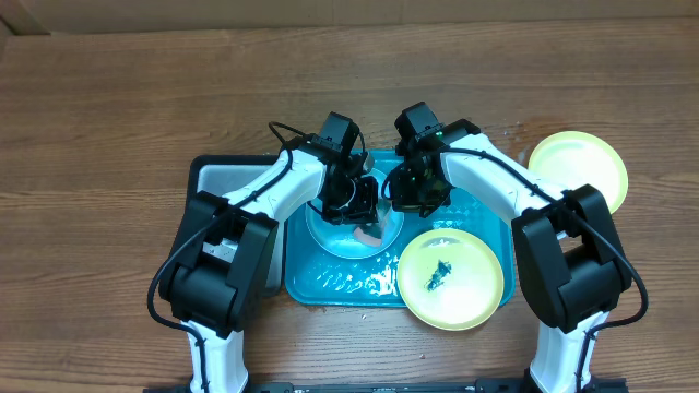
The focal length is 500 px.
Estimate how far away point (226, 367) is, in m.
0.607
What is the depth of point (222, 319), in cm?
49.9
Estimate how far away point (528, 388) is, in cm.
72.2
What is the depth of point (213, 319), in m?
0.505
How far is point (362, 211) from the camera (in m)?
0.813
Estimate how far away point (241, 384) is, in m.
0.678
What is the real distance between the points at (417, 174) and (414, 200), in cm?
5.7
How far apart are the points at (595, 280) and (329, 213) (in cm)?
45.4
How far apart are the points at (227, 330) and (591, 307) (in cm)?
37.2
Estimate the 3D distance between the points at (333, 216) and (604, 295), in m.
0.448
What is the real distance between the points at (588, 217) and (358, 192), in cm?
39.7
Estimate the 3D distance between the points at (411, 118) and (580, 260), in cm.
33.1
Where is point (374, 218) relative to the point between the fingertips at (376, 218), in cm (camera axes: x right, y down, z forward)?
-0.5, -0.1, -2.4
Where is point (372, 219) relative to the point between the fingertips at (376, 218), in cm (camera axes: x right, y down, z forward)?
-0.7, 0.1, -3.1
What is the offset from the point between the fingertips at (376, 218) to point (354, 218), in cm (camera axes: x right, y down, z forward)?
-4.1, -0.3, -7.3
